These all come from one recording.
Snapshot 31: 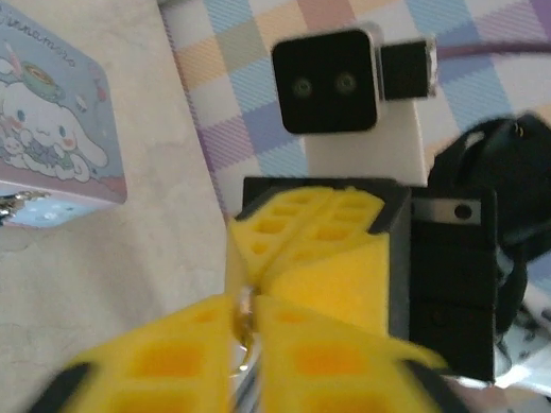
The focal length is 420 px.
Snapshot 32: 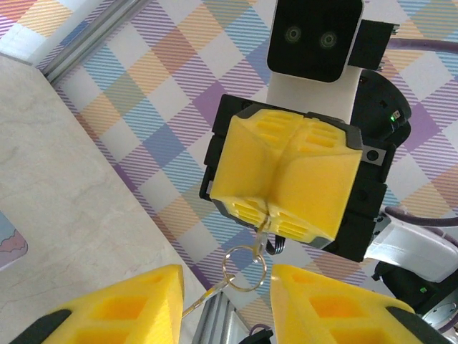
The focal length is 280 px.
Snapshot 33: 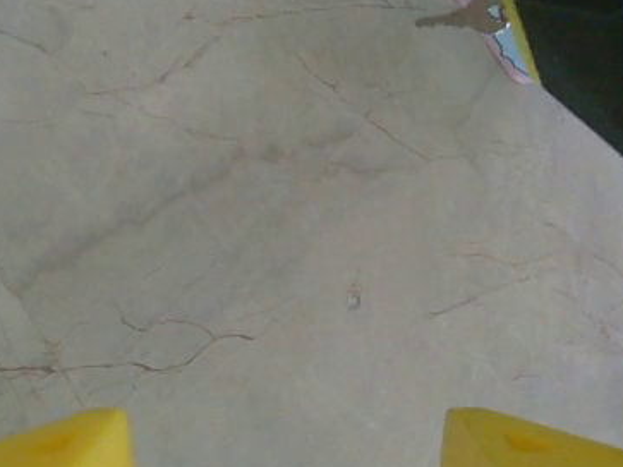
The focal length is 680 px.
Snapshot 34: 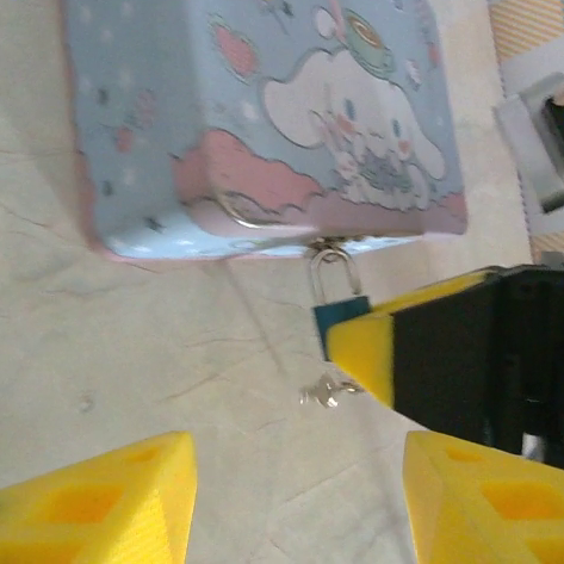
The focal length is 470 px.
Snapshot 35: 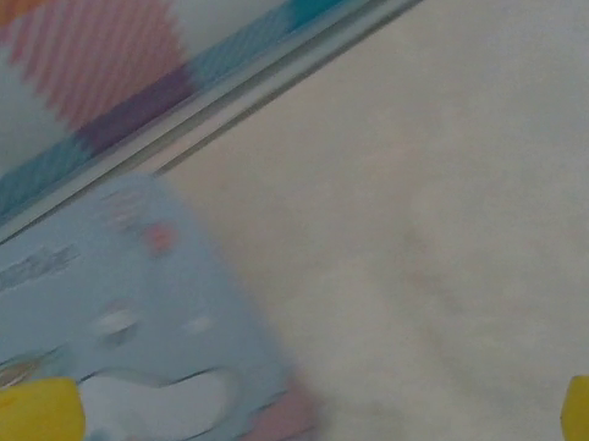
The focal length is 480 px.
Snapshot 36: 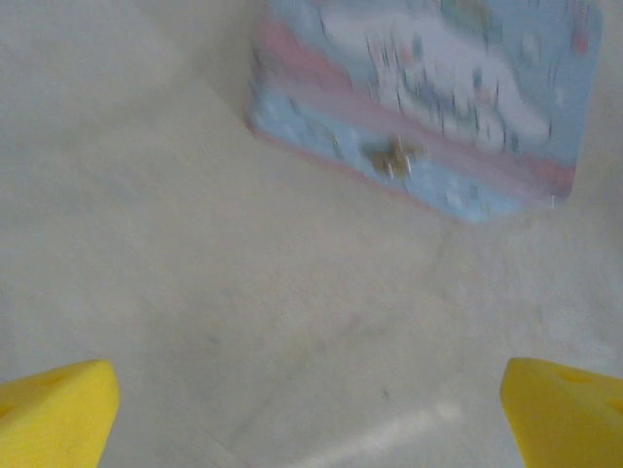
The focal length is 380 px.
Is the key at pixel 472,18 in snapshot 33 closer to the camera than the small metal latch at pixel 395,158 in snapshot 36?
Nope.
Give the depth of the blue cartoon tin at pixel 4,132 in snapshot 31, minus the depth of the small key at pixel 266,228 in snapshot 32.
0.134 meters.
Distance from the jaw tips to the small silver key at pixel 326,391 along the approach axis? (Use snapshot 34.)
0.126 meters.
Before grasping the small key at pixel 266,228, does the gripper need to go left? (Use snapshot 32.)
Nope.
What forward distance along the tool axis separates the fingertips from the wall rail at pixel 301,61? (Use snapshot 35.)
0.272 meters.
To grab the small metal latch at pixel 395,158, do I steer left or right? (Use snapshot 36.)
Right.
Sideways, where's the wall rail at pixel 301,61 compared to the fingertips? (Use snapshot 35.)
Left: 0.012 meters.
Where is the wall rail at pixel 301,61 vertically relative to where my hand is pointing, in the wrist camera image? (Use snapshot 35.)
Up: 0.027 meters.
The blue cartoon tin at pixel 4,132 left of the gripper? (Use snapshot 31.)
Yep.
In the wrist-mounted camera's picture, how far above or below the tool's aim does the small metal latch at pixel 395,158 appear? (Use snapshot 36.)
Up: 0.021 meters.
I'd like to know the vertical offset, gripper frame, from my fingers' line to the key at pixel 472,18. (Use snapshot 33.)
Up: 0.021 meters.
